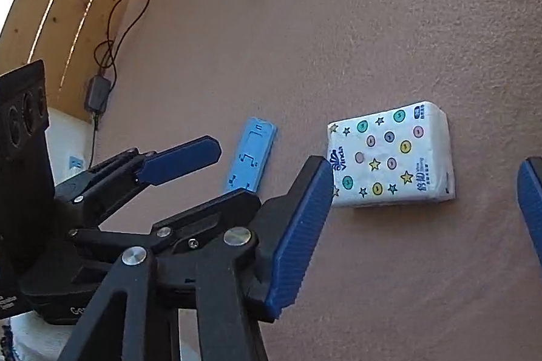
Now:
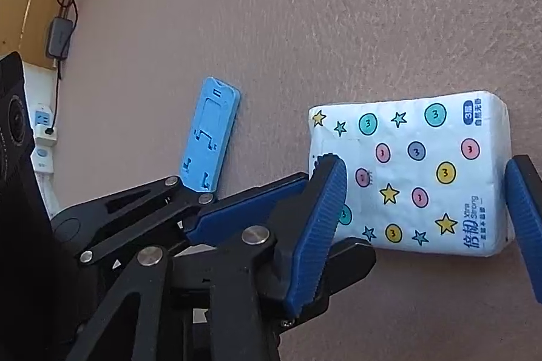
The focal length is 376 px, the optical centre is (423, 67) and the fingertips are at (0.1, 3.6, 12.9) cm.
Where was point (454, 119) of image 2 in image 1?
[410, 117]
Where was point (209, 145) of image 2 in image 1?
[252, 164]
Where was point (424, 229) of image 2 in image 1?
[394, 182]
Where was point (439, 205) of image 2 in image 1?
[402, 166]
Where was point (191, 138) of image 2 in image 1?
[236, 160]
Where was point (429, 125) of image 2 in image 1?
[396, 122]
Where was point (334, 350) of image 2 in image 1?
[336, 305]
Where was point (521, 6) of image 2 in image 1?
[453, 57]
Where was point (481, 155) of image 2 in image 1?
[424, 134]
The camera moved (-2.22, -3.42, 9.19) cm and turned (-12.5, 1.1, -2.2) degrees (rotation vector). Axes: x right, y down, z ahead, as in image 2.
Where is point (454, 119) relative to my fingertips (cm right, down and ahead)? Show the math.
Match in image 1: (410, 117)
Lens distortion: small
With the camera's turn undone = (410, 117) rotated by (12.5, -1.1, 2.2) degrees = (402, 34)
Parallax in y = 34 − 119 = -85 px
Pixels from centre = 34 − 67 = -33 px
Depth = (focal length × move down − pixels from centre × move ahead) ÷ parallax = (376 × (-3.42) − (-33) × 9.19) ÷ (-85) = (-1285.92 − (-303.27)) ÷ (-85) = -982.65 ÷ (-85) = 11.6 cm
Right of the camera = (x − centre x) × depth ÷ focal length = (454 − 423) × 11.6 ÷ 376 = 1.0 cm
Down from the camera = (y − centre y) × depth ÷ focal length = (119 − 67) × 11.6 ÷ 376 = 1.6 cm
From the fingertips = (right, down, depth) − fingertips = (1.0, 1.6, 11.6) − (0.1, 3.6, 12.9) = (0.9, -2.0, -1.3) cm
Would the fingertips close on that exact spot? no
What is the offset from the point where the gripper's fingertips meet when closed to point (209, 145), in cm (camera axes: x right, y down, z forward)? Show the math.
Match in image 1: (252, 164)
Lens distortion: significant, but it mostly cancels in the depth
With the camera's turn undone = (252, 164) rotated by (12.5, -1.1, 2.2) degrees = (246, 74)
Parallax in y = 74 − 145 = -71 px
Pixels from centre = 74 − 67 = 7 px
Depth = (focal length × move down − pixels from centre × move ahead) ÷ parallax = (376 × (-3.42) − 7 × 9.19) ÷ (-71) = (-1285.92 − 64.33) ÷ (-71) = -1350.25 ÷ (-71) = 19.0 cm
Right of the camera ≈ -12.5 cm
Down from the camera ≈ 4.6 cm
From the fingertips = (right, down, depth) − fingertips = (-12.5, 4.6, 19.0) − (0.1, 3.6, 12.9) = (-12.6, 1.0, 6.1) cm
Would the fingertips close on that exact spot? no
